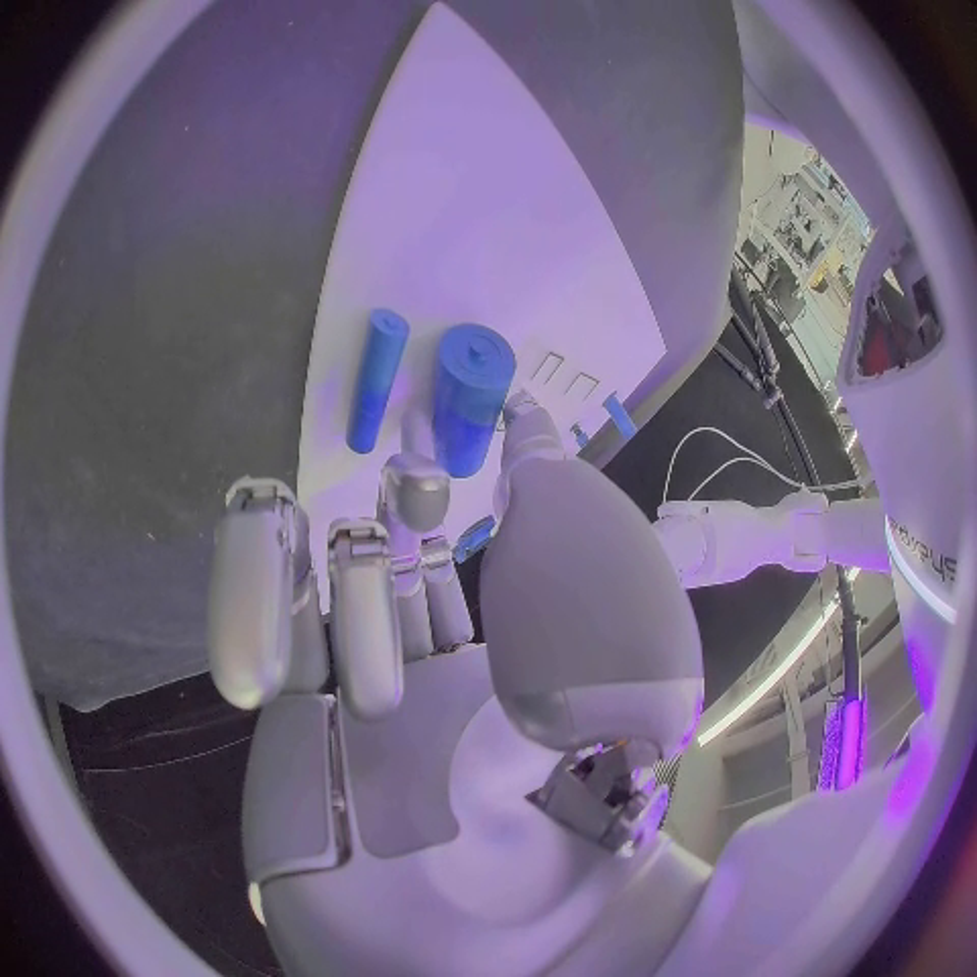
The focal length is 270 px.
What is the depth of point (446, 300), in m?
0.097
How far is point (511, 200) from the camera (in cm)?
7.7
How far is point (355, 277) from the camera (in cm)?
7.1
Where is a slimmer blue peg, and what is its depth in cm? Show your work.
Pixel: (373, 377)
Endpoints: (361, 453), (392, 312)
Size in the image = sqrt((392 - 361)^2 + (453 - 312)^2) = 144 px
Real size: about 4.9 cm
Depth = focal length * real size / size in the image = 270 * 4.9 / 144 = 9.2 cm
